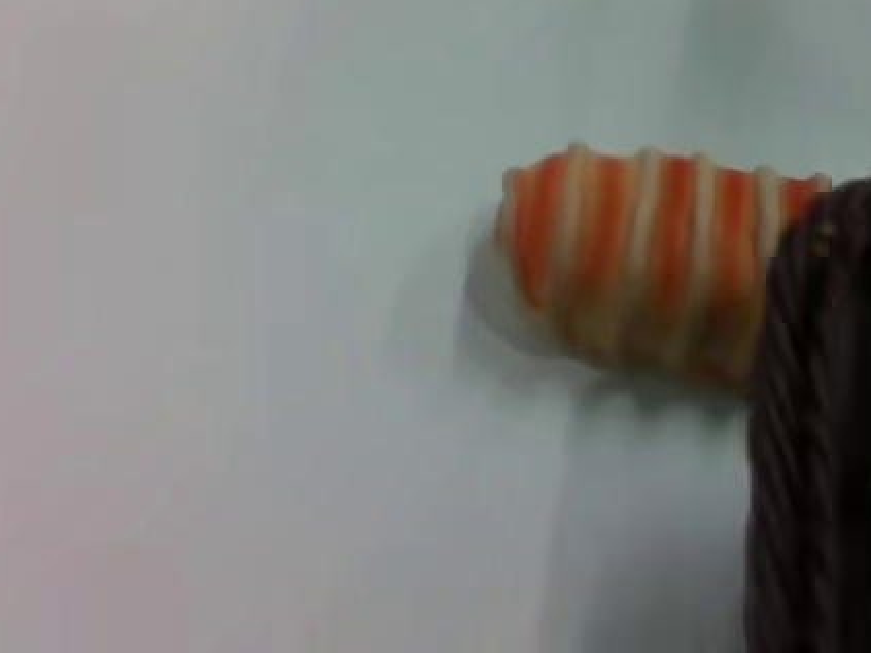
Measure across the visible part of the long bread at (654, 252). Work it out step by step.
Actual span ≈ 6.4 cm
Endpoints: (635, 369), (671, 156)
Apparent span = sqrt((671 - 635)^2 + (369 - 156)^2) = 216 px
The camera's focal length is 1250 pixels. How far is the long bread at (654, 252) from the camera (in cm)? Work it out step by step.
Distance = focal length * actual span / apparent span = 1250 * 6.4 / 216 = 37.0 cm
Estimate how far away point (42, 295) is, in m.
0.369
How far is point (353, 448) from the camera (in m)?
0.352
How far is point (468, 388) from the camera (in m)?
0.366
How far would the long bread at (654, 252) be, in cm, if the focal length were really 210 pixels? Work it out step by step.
Distance = focal length * actual span / apparent span = 210 * 6.4 / 216 = 6.2 cm
